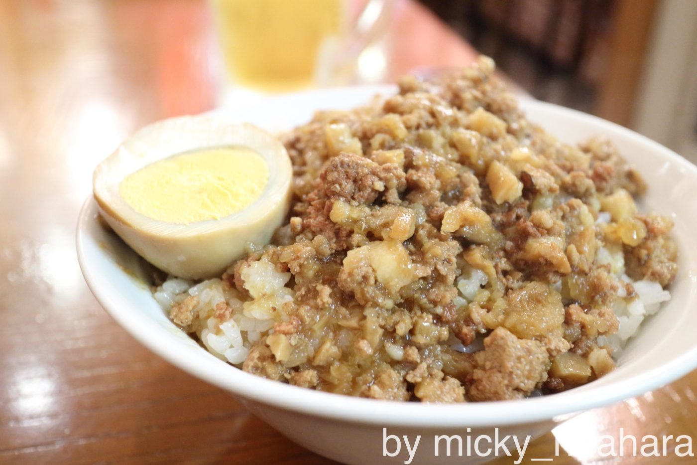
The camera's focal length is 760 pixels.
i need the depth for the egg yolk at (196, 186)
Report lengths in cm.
19.2
